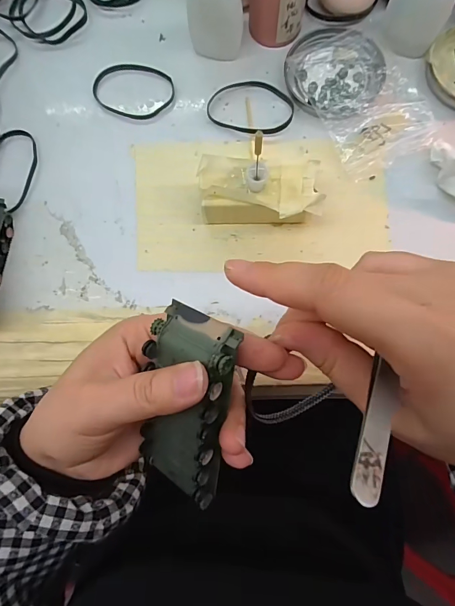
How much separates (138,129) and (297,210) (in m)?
0.158

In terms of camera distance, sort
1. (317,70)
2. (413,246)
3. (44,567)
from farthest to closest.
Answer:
(317,70), (413,246), (44,567)

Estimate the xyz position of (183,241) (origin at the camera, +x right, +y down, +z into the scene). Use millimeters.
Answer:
(-34, -48, 285)

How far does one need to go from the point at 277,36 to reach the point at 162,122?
0.119 meters

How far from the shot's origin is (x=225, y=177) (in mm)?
256

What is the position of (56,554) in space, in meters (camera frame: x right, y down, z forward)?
(-0.104, 0.152, 0.223)

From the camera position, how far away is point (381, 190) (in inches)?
11.23

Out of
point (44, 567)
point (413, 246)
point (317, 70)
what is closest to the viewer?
point (44, 567)

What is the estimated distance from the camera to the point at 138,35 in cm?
32.2

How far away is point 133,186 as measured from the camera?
0.296 metres

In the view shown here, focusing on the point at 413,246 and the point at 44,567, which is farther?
the point at 413,246

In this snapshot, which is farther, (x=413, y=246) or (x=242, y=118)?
(x=242, y=118)

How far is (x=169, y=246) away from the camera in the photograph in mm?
285

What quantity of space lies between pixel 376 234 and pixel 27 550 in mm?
303

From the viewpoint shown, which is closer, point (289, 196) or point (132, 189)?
point (289, 196)

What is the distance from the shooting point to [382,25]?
303 millimetres

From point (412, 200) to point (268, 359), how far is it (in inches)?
8.06

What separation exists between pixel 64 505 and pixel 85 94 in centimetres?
30.5

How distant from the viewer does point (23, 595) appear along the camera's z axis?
21.9cm

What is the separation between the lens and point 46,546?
213 mm

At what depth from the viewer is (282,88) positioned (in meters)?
0.304

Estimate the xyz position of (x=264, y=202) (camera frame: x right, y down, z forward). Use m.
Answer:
(0.025, -0.069, 0.253)

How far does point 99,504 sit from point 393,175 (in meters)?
0.302
